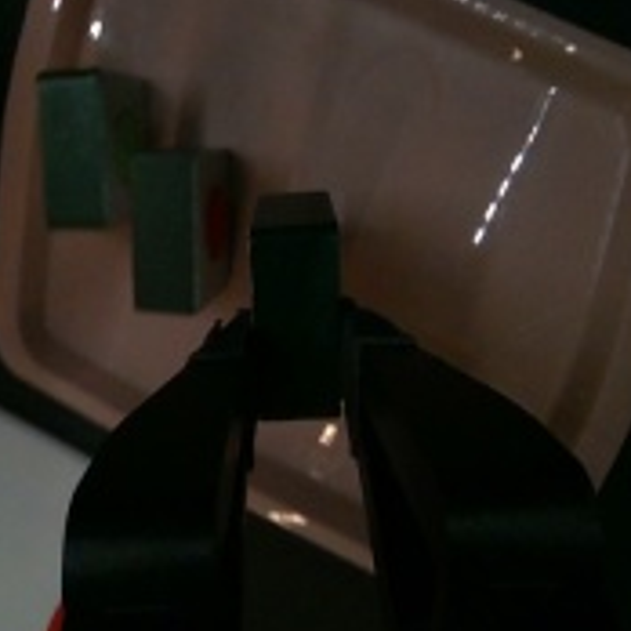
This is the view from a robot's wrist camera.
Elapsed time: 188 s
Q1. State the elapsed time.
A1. The elapsed time is 188 seconds.

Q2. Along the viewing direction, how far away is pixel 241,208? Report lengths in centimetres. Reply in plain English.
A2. About 19.5 cm from the camera.

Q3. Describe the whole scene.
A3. In dim light, two black gripper fingers hold a dark rectangular block above a glossy pinkish tray with rounded corners. Two similar green blocks stand at the left side of the tray, and one has a red mark on its side. A pale surface and a bit of something red show at the lower left.

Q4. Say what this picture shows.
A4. A dark gripper holds a dark green block over a shiny pinkish tray, with two more green blocks nearby.

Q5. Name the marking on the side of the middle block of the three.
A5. A red rounded mark

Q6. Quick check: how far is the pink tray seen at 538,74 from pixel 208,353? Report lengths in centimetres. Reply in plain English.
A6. Just about 12.5 cm.

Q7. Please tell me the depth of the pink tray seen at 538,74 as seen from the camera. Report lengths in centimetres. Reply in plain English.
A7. 17.7 cm or so.

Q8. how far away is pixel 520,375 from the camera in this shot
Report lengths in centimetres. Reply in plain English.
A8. Around 19.4 cm.

